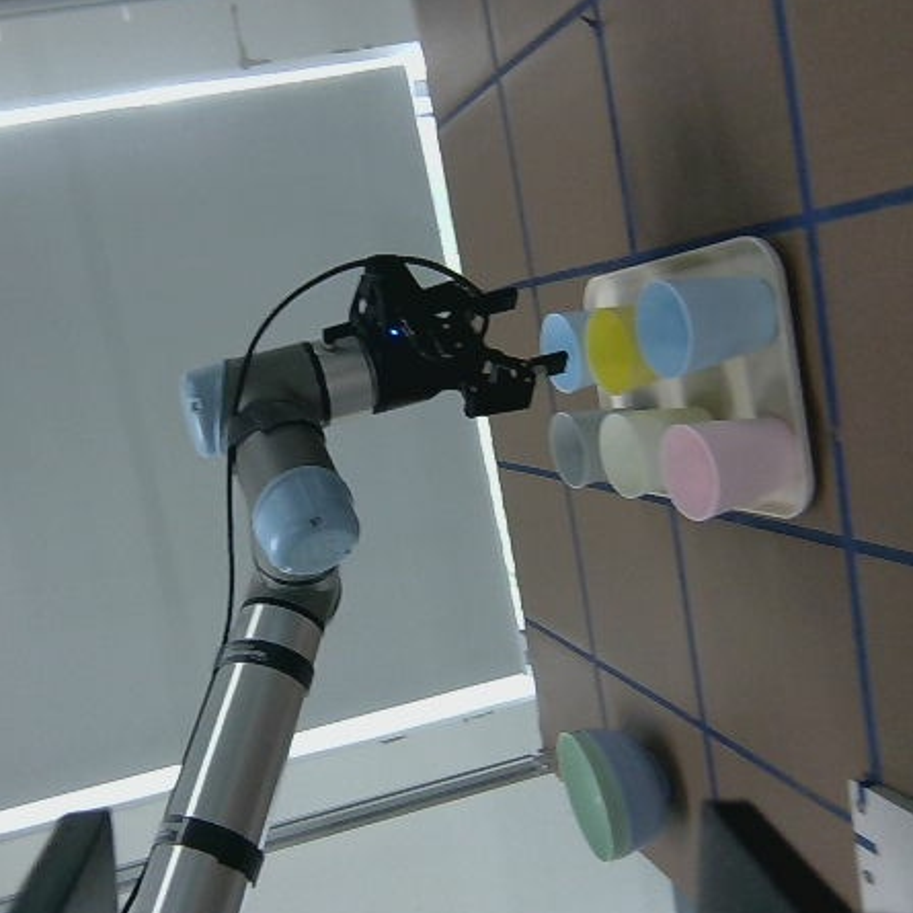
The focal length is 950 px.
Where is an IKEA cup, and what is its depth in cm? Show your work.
Pixel: (721, 464)
Edges: (721, 421), (739, 505)
Size in the image = √((739 - 721)² + (505 - 421)²) = 86 px
Physical size ≈ 6.6 cm
Depth = focal length · physical size / size in the image = 950 · 6.6 / 86 = 72.9 cm
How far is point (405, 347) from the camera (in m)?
0.753
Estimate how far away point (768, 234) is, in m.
0.710
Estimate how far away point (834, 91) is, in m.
0.618
